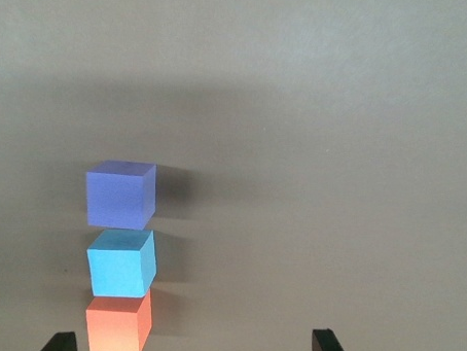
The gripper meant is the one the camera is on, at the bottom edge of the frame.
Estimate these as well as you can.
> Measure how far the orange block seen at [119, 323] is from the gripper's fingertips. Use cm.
The orange block seen at [119, 323] is 34.0 cm away.
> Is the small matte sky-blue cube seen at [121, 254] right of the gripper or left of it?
Left for the small matte sky-blue cube seen at [121, 254].
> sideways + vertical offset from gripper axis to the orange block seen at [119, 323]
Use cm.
The alignment correction needed for the orange block seen at [119, 323] in gripper coordinates is 10.7 cm left and 13.1 cm down.
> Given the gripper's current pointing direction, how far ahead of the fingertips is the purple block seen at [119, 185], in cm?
26.1 cm forward.
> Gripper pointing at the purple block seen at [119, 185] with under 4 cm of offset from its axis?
nope
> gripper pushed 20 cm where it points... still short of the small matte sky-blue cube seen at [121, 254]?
yep
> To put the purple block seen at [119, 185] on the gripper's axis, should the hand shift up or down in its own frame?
In the tool frame, pointing straight at the purple block seen at [119, 185] requires the gripper to move up.
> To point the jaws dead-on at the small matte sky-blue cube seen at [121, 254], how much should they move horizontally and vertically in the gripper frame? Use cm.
To center the small matte sky-blue cube seen at [121, 254] on the tool axis, the gripper moves 9.8 cm left and 4.2 cm down.
